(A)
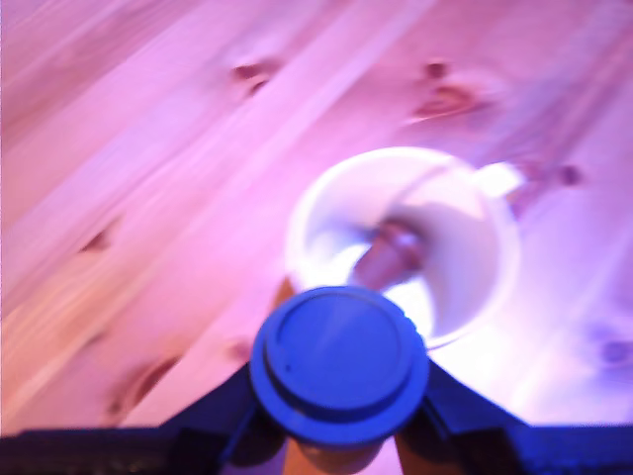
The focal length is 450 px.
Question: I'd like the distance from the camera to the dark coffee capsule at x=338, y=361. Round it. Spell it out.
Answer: Eight centimetres.

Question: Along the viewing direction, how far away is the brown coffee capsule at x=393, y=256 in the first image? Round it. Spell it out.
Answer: Twenty-two centimetres.

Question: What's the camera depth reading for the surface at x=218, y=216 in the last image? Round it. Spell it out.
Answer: Twenty-seven centimetres.

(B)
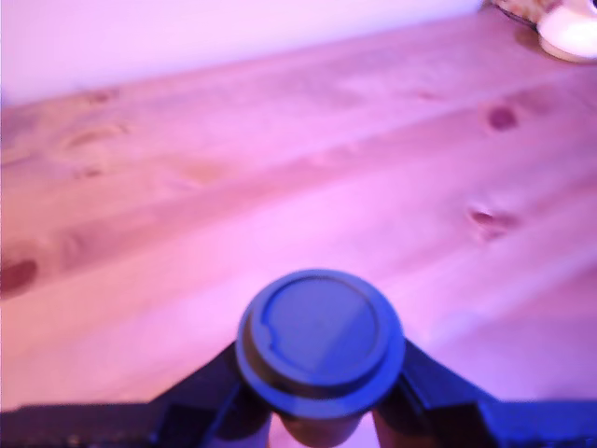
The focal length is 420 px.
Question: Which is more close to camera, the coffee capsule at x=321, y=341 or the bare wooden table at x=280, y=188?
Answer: The coffee capsule.

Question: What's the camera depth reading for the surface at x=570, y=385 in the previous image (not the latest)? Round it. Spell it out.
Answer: Twenty-two centimetres.

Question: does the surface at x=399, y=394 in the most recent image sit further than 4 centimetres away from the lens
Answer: Yes.

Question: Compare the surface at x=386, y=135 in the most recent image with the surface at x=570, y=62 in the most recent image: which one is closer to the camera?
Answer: The surface at x=386, y=135 in the most recent image.

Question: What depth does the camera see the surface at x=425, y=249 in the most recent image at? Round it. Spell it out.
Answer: Twenty-eight centimetres.

